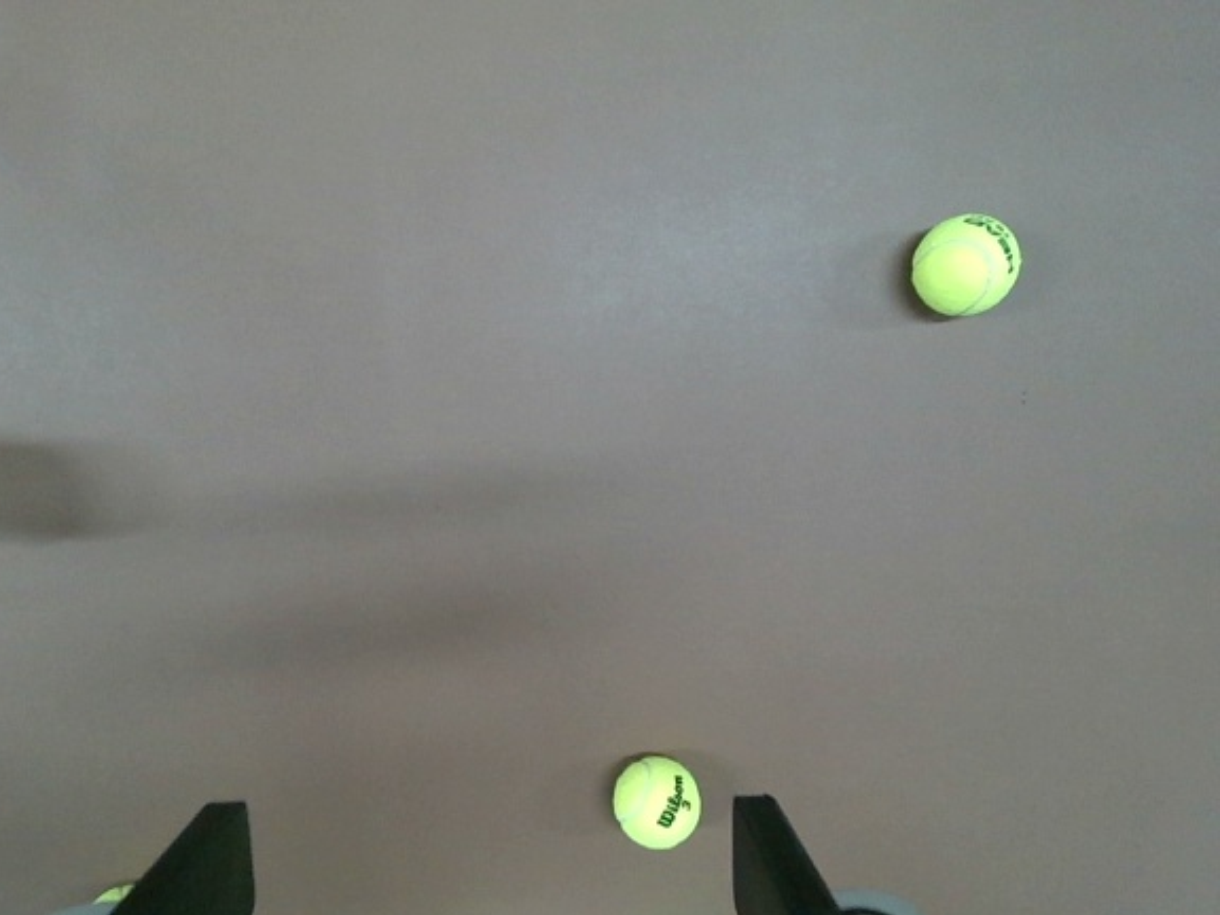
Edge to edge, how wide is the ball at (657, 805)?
69 mm.

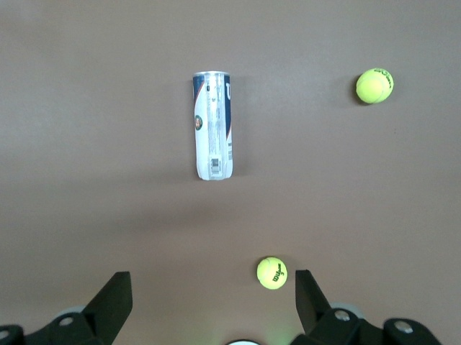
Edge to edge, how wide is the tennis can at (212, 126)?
71 mm.

